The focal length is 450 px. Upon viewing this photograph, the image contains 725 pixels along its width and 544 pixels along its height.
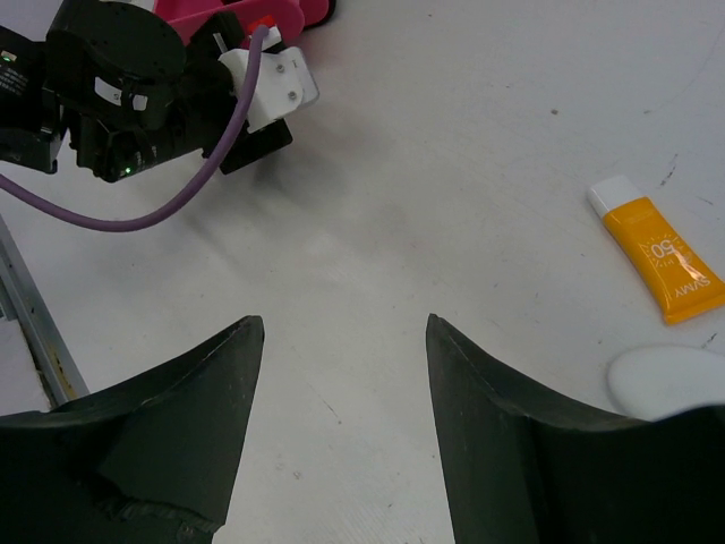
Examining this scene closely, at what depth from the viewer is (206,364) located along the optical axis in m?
0.100

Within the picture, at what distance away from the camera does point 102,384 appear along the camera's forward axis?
15.91 inches

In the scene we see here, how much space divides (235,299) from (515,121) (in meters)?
0.306

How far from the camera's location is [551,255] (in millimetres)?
342

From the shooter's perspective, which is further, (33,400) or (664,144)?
(33,400)

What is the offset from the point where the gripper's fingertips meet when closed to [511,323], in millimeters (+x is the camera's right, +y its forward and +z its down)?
(116, 179, 17)

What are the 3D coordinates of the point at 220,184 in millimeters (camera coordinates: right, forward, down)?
(-154, 478, -102)

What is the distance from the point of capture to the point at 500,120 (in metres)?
0.413

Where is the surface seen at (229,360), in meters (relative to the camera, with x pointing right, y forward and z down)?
(-0.034, 0.113, 0.021)

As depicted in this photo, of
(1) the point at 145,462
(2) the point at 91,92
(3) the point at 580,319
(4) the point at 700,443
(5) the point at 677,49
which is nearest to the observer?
(4) the point at 700,443

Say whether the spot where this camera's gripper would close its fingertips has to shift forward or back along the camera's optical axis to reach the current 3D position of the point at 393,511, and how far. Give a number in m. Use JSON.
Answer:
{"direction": "forward", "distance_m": 0.145}

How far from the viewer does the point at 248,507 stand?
0.321 m

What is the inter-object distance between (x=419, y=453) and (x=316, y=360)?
0.353 ft

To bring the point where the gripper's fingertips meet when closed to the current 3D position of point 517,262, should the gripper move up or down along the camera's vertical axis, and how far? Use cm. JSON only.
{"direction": "up", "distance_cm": 2.9}

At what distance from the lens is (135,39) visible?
0.262m

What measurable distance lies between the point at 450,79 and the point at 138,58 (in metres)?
0.304

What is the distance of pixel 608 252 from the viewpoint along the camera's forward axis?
13.04 inches

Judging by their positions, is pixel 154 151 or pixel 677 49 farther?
pixel 677 49

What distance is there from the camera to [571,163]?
1.223 ft

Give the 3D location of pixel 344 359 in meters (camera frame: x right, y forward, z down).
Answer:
(-0.014, 0.351, 0.064)

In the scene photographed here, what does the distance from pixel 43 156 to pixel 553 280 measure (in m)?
0.372

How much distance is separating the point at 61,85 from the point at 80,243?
0.274 metres

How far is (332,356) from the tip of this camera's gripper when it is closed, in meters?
0.212

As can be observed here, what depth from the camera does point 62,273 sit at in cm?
48.4

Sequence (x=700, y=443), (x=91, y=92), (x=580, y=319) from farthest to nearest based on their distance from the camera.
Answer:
(x=580, y=319) → (x=91, y=92) → (x=700, y=443)

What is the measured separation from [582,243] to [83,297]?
480 mm
